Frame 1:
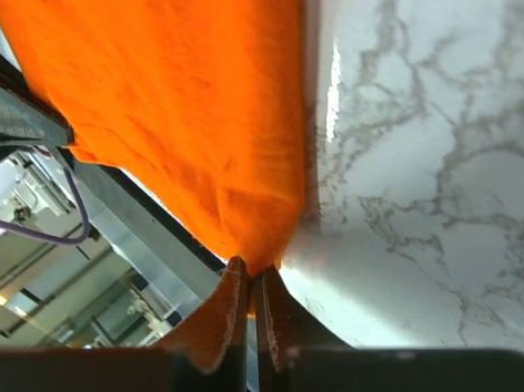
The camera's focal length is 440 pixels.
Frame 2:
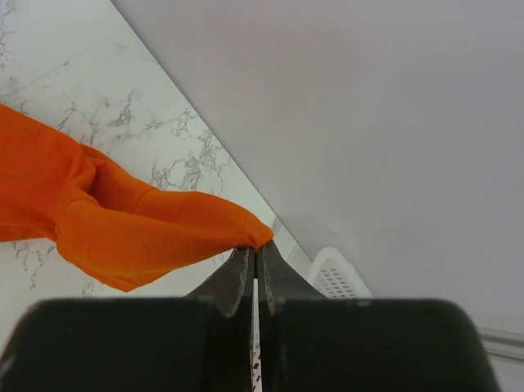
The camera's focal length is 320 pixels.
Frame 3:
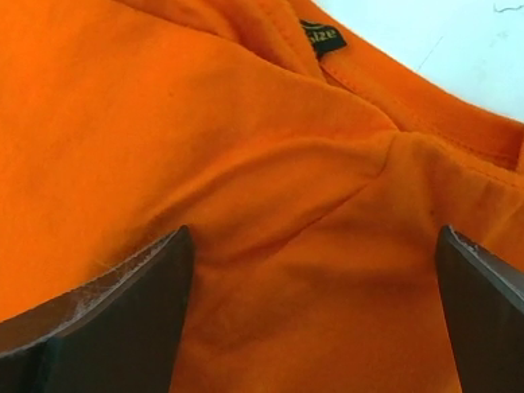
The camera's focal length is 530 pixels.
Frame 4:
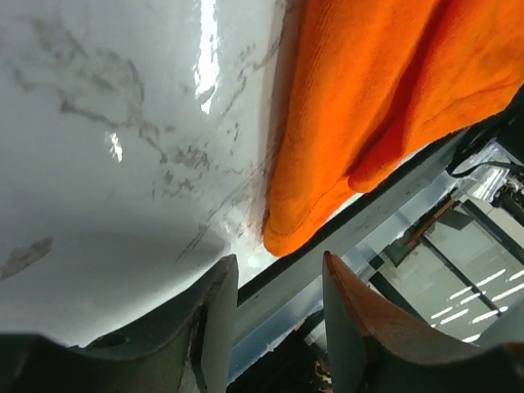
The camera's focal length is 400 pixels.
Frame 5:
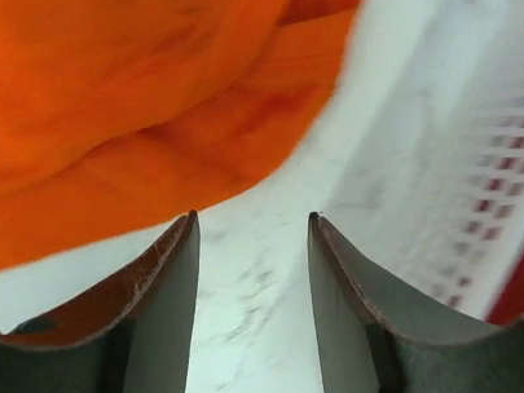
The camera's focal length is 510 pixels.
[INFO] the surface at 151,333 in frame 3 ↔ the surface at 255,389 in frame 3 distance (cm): 4.6
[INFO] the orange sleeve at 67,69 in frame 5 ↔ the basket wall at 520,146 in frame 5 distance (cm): 18.9
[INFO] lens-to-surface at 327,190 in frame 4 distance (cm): 15.7
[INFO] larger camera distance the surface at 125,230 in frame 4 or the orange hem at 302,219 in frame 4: orange hem at 302,219 in frame 4
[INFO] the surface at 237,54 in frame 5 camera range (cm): 21.7
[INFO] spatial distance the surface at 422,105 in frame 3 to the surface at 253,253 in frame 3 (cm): 7.1
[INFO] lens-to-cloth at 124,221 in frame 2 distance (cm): 16.5
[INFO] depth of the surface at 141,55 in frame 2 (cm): 36.7
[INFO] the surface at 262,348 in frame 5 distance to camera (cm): 28.7
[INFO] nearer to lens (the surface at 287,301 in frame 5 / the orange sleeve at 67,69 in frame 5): orange sleeve at 67,69 in frame 5
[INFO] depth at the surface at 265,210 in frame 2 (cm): 48.1
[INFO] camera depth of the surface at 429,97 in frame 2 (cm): 26.6
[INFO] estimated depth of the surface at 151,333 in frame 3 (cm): 11.9
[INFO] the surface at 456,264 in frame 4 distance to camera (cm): 402.9
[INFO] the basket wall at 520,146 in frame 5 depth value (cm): 20.8
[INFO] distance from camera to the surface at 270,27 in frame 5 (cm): 21.6
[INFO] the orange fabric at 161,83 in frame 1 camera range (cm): 11.4
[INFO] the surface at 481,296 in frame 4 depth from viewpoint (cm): 393.6
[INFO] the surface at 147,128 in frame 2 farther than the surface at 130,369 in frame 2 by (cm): 33.3
